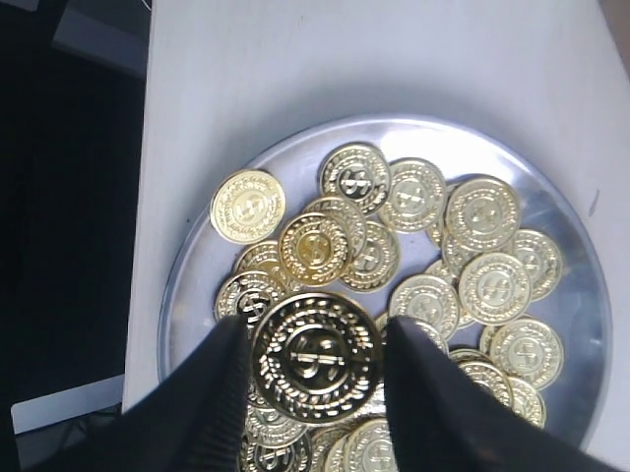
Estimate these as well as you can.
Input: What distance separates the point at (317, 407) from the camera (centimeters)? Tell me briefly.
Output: The estimated depth of the point at (317, 407) from the camera is 12.0 centimeters.
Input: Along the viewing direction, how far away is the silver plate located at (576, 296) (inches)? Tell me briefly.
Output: The estimated depth of the silver plate located at (576, 296) from the camera is 9.1 inches.
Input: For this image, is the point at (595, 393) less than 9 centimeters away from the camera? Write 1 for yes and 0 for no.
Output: 0
